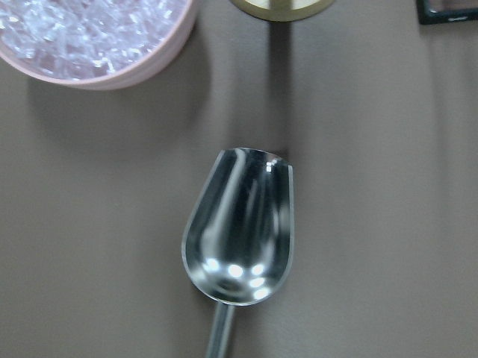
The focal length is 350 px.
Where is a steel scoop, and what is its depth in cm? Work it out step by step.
Location: (239, 235)
Opposite edges: (181, 252), (292, 252)
Span in pixels = 292 - 181 = 111 px
Real span ≈ 10.1 cm
Depth = focal length × real span / span in pixels = 350 × 10.1 / 111 = 31.8 cm
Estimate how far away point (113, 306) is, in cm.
35.2
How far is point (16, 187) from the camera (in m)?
0.37
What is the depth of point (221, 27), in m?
0.37
